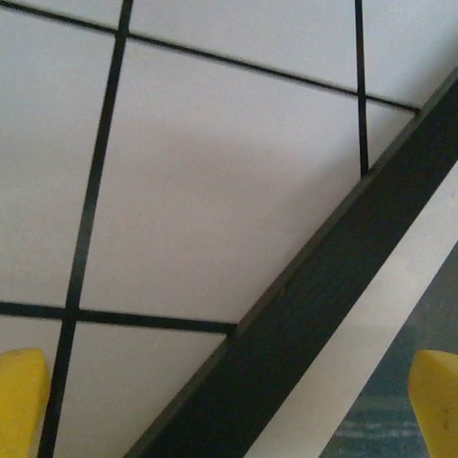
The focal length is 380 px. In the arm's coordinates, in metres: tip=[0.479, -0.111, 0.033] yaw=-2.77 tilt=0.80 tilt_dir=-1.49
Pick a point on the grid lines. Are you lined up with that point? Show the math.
Grid lines: pixel (95, 163)
Spot straight below the gripper: (214, 366)
Offset right in the picture ~ -0.038 m
Offset up in the picture ~ 0.061 m
Picture right, in the arm's axes = (cos(yaw), sin(yaw)) = (cos(-2.77), sin(-2.77)) = (-0.932, -0.363)
Picture up, in the arm's axes = (-sin(yaw), cos(yaw)) = (0.363, -0.932)
Move = offset right * picture right + offset up * picture up = -0.038 * (-0.932, -0.363) + 0.061 * (0.363, -0.932) = (0.058, -0.043) m
Goal = tip + move = (0.479, -0.111) + (0.058, -0.043) = (0.537, -0.154) m
Length of the move = sqrt(0.058**2 + (-0.043)**2) = 0.072 m
Lined up (within 0.02 m)? 0.072 >= 0.02, so no
